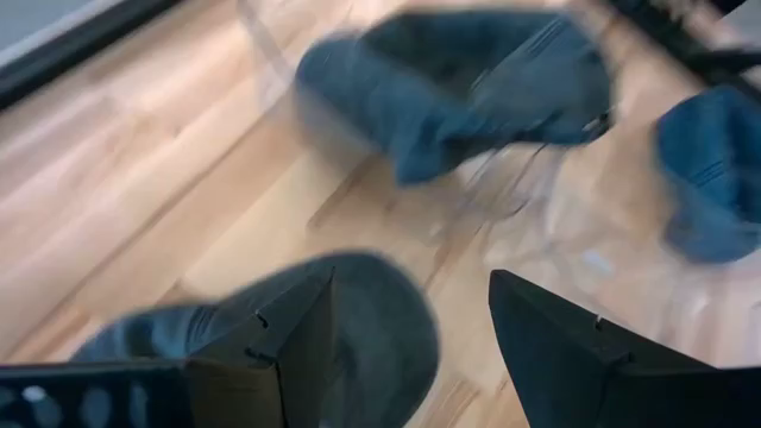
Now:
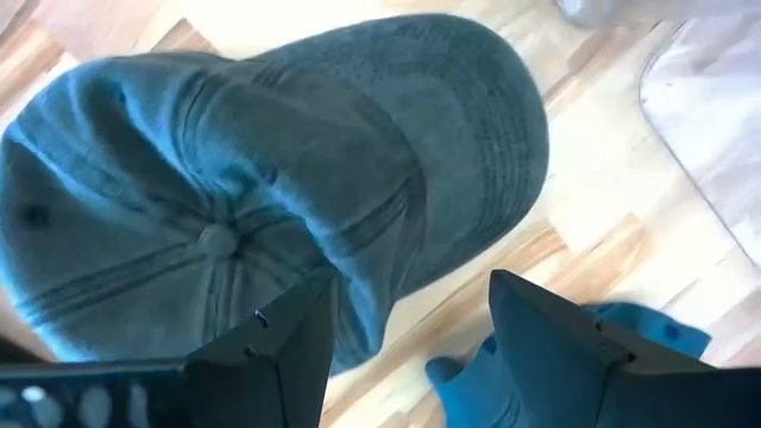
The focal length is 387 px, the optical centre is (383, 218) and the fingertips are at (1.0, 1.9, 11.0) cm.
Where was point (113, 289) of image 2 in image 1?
out of view
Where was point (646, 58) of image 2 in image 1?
[478, 251]
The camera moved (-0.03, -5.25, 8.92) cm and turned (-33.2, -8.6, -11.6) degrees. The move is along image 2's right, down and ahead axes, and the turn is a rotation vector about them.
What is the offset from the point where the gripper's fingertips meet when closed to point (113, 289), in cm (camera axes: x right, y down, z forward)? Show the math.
Same point in image 1: out of view, so can't triangulate
Depth: about 14.6 cm
Right of the camera = (x - centre x) * depth / focal length = (113 - 383) * 14.6 / 387 = -10.2 cm
Down from the camera = (y - centre y) * depth / focal length = (289 - 218) * 14.6 / 387 = 2.7 cm
From the fingertips = (right, down, depth) - fingertips = (-10.2, 2.7, 14.6) - (1.0, 1.9, 11.0) = (-11.2, 0.8, 3.6) cm
Is that point where the fingertips would close? no
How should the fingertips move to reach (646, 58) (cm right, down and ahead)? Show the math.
Same point in image 1: (478, 251)
Lens distortion: too large to triangulate
Depth: about 22.9 cm
Right of the camera: about 15.8 cm
Down from the camera: about -9.6 cm
From the fingertips = (right, down, depth) - fingertips = (15.8, -9.6, 22.9) - (1.0, 1.9, 11.0) = (14.8, -11.5, 11.9) cm
Is that point where the fingertips would close? no
